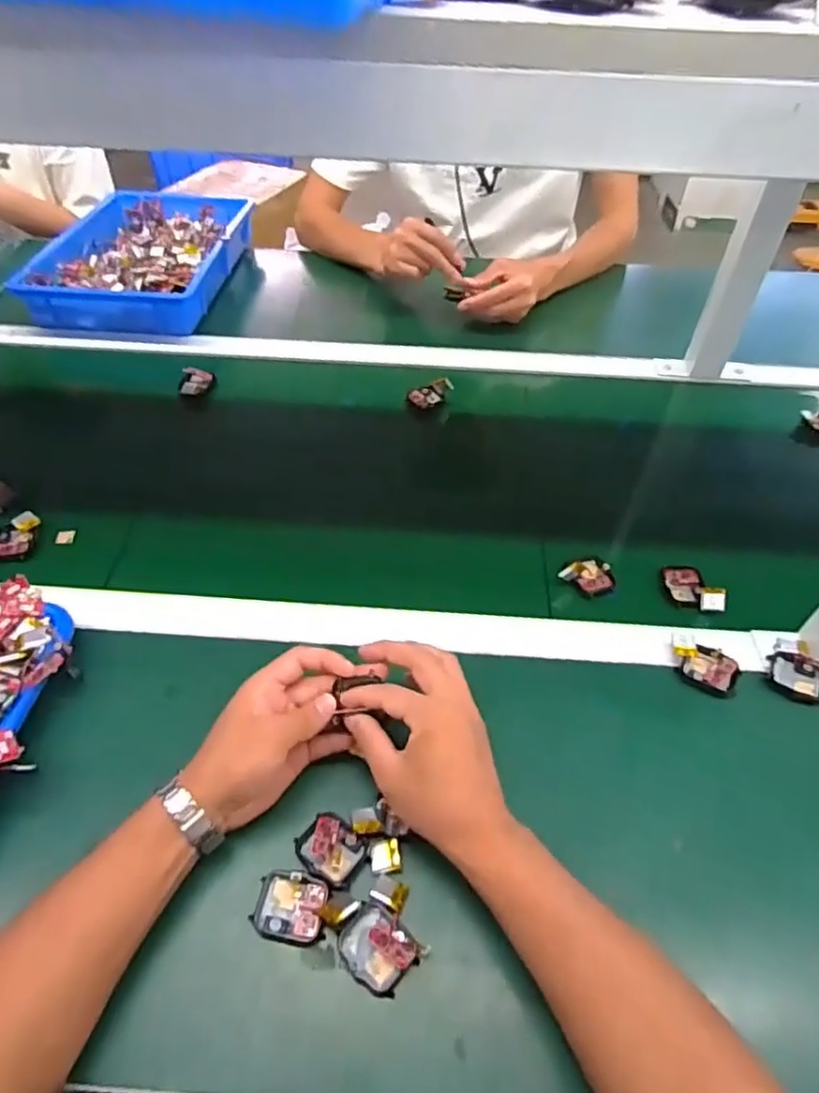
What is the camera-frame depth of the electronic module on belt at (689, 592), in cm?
59.6
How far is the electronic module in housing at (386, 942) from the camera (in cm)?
40.2
